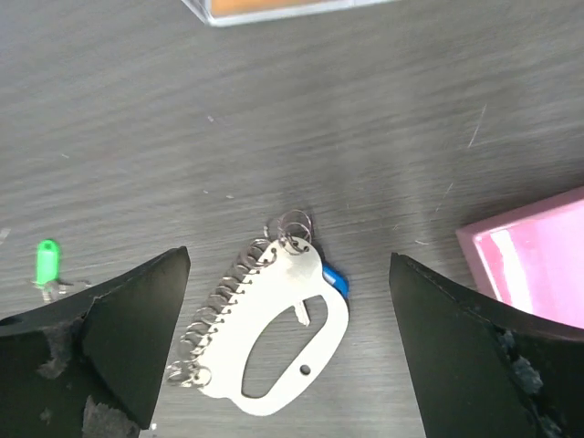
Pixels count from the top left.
- what depth is the surface at (441, 79) at
Use mm.
- Roughly 228 mm.
- Is the surface at (338, 179) or the pink tray seen at (538, 265) the nearer one?
- The pink tray seen at (538, 265).
- Looking at this photo, what's the depth of the surface at (443, 235) in mm?
- Roughly 229 mm.
- Tell me how far into the scene the surface at (526, 321) sits, measured from the camera. Use mm.
- Roughly 77 mm.
- camera to the surface at (538, 214) distance pls
Use mm.
- Roughly 189 mm.
- what is distance between the pink tray seen at (538, 265) and the surface at (526, 321)
Use mm.
- Roughly 143 mm.
- Can you tell how far the surface at (71, 122) is from the camera in mm?
- Roughly 323 mm.
